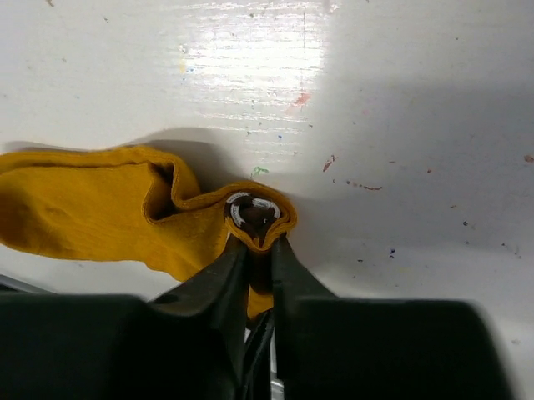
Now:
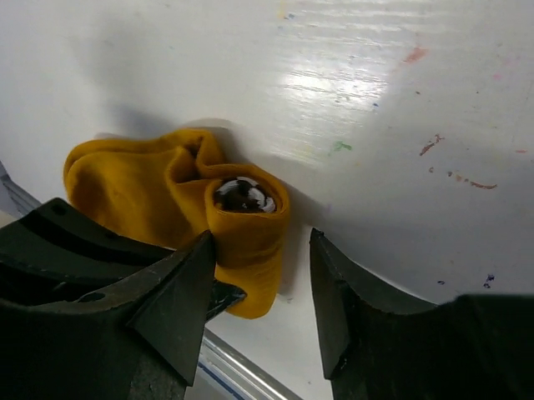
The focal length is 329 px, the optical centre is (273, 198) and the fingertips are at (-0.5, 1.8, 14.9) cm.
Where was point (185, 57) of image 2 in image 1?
[94, 105]
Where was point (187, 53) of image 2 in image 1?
[95, 102]
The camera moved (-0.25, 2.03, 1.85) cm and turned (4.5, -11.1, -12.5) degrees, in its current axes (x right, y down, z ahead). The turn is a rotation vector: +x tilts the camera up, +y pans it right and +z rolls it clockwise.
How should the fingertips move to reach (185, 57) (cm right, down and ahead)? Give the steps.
Same point in image 1: (94, 105)
Lens distortion: small
Without the rotation = (94, 105) rotated by (-4.5, 11.1, 12.5) degrees = (191, 112)
Parallax in y = 112 - 57 = 55 px
Pixels from centre = 112 - 198 = -86 px
Depth = (focal length * move down - pixels from centre * move ahead) / parallax = (329 * 2.03 - (-86) * 1.85) / 55 = (667.87 - (-159.1)) / 55 = 826.97 / 55 = 15.0 cm
Right of the camera = (x - centre x) * depth / focal length = (185 - 273) * 15.0 / 329 = -4.0 cm
Down from the camera = (y - centre y) * depth / focal length = (57 - 198) * 15.0 / 329 = -6.4 cm
From the fingertips = (right, down, depth) - fingertips = (-4.0, -6.4, 15.0) - (-0.5, 1.8, 14.9) = (-3.5, -8.2, 0.1) cm
Between the fingers? no
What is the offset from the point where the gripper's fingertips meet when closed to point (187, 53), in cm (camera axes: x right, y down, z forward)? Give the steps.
Same point in image 1: (95, 102)
Lens distortion: small
Without the rotation = (95, 102) rotated by (-4.5, 11.1, 12.5) degrees = (192, 109)
Parallax in y = 109 - 53 = 56 px
Pixels from centre = 109 - 198 = -89 px
Depth = (focal length * move down - pixels from centre * move ahead) / parallax = (329 * 2.03 - (-89) * 1.85) / 56 = (667.87 - (-164.65)) / 56 = 832.52 / 56 = 14.9 cm
Right of the camera = (x - centre x) * depth / focal length = (187 - 273) * 14.9 / 329 = -3.9 cm
Down from the camera = (y - centre y) * depth / focal length = (53 - 198) * 14.9 / 329 = -6.6 cm
From the fingertips = (right, down, depth) - fingertips = (-3.9, -6.6, 14.9) - (-0.5, 1.8, 14.9) = (-3.4, -8.4, 0.0) cm
Between the fingers? no
